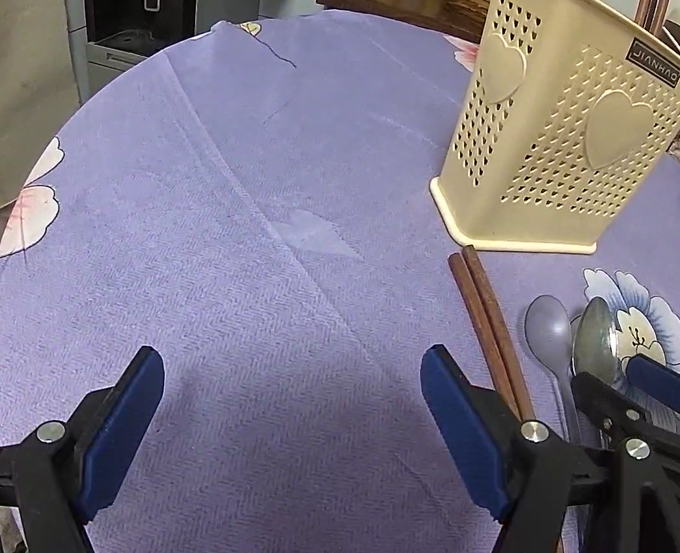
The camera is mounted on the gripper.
Input: Which sits closer to the camera, the point at column 5, row 7 or the point at column 208, row 234, in this frame?
Output: The point at column 208, row 234.
Input: How much distance separates the camera from the point at column 164, row 541, in centimetres?
Output: 11 cm.
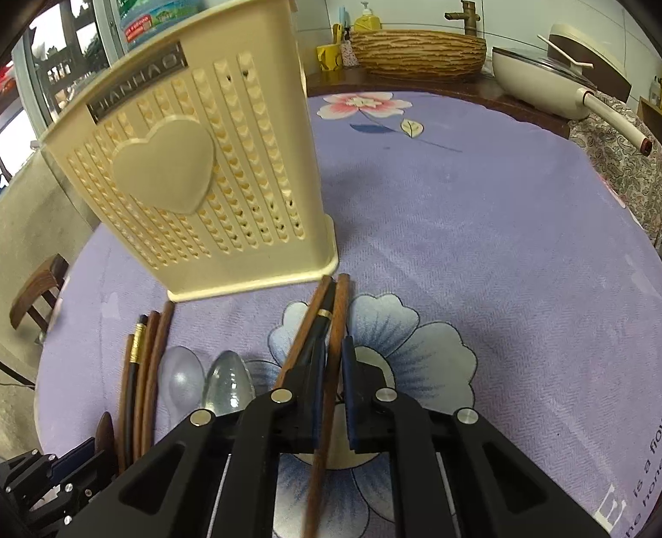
Input: Which sits closer to the camera, the point at column 442, row 225 or the point at column 432, row 298, in this frame?
Output: The point at column 432, row 298.
Input: How much distance separates the camera from the point at column 160, row 95, in centimetres?
Output: 7 cm.
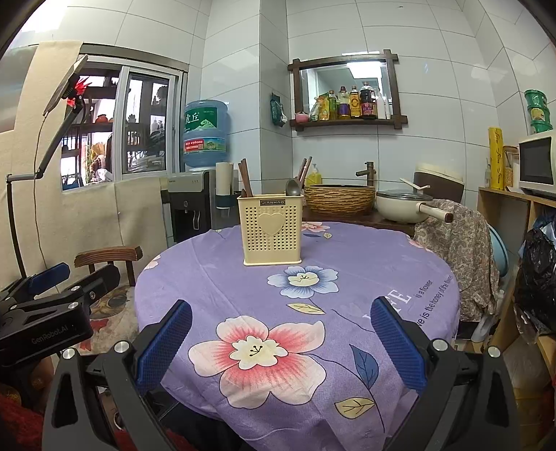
Input: How much distance separates the camera from the point at column 384, row 125, in centimetres?
Output: 119 cm.
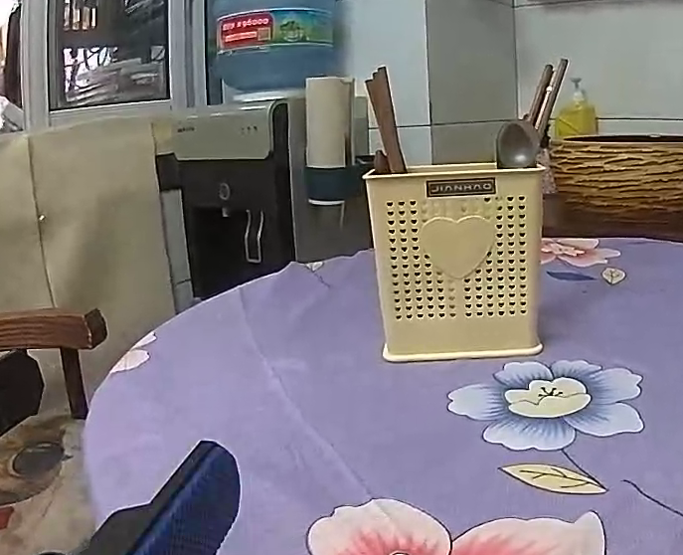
Input: How much distance separates the camera from the point at column 575, row 277, in centimetres?
Output: 68 cm.
